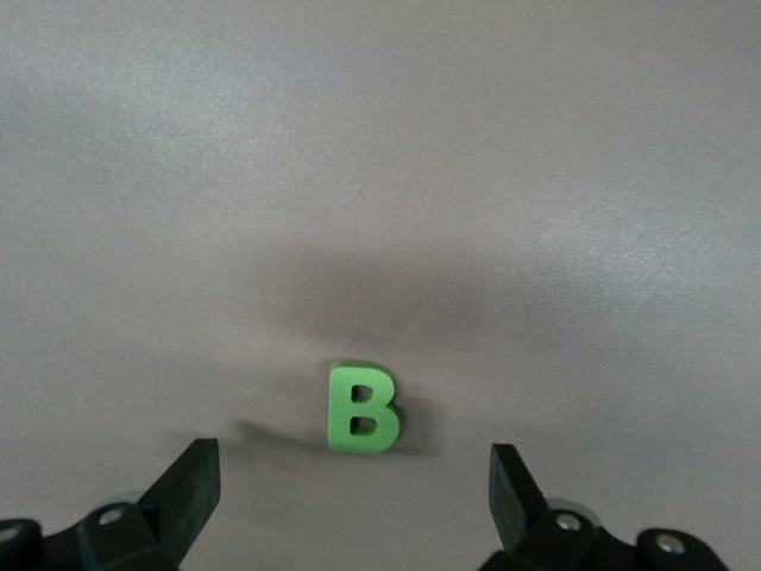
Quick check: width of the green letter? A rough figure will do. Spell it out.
Two centimetres.
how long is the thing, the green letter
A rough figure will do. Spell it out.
Three centimetres.
